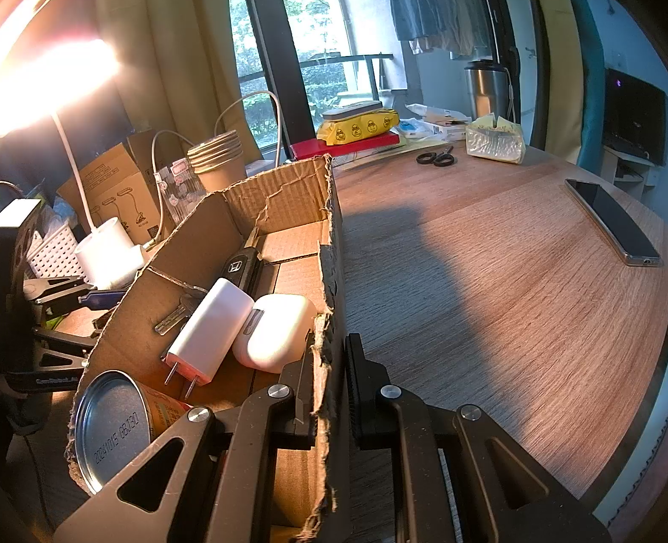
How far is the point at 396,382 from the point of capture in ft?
0.42

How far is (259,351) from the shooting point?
0.13 m

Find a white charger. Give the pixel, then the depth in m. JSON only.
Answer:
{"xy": [212, 330], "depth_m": 0.128}

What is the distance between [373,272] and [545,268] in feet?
0.47

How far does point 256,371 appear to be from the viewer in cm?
14.5

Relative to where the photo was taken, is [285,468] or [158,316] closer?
[285,468]

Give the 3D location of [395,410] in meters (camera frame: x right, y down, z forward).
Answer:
(0.019, 0.042, 0.071)

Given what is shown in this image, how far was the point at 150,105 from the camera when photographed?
0.31m

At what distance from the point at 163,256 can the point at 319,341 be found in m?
0.15

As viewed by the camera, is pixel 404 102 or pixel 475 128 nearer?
pixel 475 128

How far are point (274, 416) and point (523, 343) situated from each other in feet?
0.47

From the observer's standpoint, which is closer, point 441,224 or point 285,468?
point 285,468

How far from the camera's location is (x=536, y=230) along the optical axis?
193mm

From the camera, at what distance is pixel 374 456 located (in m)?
0.10

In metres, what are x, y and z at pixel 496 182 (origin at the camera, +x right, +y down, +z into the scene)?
(0.210, -0.115, 0.276)

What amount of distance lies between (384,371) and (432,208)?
20.9 cm

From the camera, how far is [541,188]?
0.804 ft

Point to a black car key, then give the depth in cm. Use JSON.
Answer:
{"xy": [242, 266], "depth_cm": 20.2}

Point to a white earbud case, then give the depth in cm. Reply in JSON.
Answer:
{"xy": [276, 330], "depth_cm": 14.0}

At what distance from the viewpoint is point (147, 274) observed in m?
0.14

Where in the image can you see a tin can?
(119, 423)

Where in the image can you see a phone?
(611, 224)
